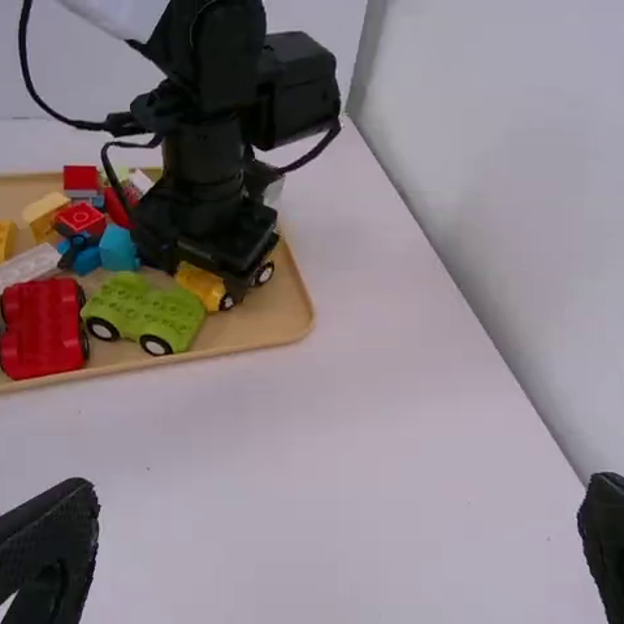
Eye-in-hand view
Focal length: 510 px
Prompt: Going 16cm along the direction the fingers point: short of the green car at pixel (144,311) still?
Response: yes

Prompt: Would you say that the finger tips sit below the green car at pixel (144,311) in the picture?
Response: Yes.

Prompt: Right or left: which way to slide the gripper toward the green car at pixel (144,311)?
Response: It's left for the green car at pixel (144,311).

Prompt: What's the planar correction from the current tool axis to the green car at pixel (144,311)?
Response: Move the gripper 17.1cm left and 11.4cm down.

